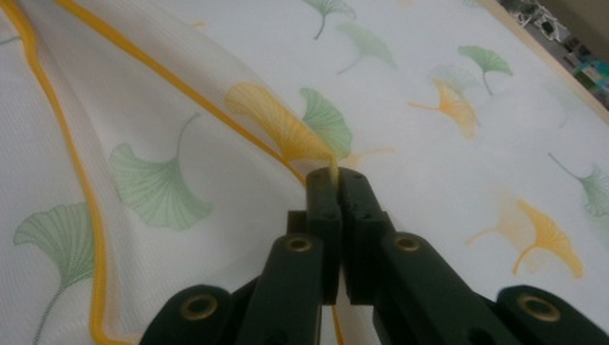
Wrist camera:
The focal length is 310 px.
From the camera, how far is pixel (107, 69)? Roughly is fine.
around 16cm

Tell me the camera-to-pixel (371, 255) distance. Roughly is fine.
around 8cm

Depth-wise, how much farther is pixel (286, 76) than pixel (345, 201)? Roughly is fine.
around 12cm

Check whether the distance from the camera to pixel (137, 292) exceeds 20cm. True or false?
false

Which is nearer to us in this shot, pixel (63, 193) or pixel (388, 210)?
pixel (63, 193)

